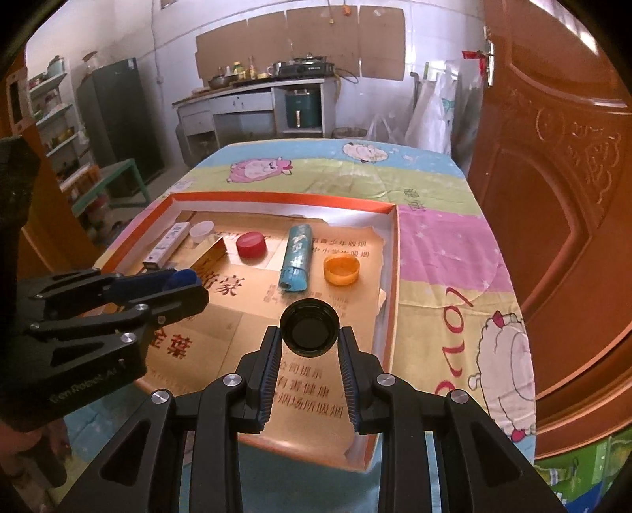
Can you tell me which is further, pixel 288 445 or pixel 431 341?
pixel 431 341

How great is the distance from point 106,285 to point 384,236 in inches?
9.48

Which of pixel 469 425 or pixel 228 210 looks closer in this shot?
pixel 469 425

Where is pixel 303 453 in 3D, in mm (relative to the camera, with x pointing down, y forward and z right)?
(112, 119, -5)

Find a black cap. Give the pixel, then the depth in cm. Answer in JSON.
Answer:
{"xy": [309, 327], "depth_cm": 12.3}

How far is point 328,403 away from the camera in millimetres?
141

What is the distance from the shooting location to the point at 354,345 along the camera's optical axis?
0.341ft

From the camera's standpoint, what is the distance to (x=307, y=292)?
0.650ft

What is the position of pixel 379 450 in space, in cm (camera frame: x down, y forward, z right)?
(11.2, 11.7, 4.2)

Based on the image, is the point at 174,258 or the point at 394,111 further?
the point at 394,111

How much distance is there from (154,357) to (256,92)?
5.478ft

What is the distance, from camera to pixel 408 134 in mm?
1211

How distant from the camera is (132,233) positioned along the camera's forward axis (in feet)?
0.790

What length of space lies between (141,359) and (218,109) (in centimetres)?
185.5

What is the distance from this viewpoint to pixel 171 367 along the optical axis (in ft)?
0.525

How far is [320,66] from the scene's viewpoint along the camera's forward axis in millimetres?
1060

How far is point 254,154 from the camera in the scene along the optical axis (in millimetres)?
452

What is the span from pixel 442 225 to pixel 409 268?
0.094 m
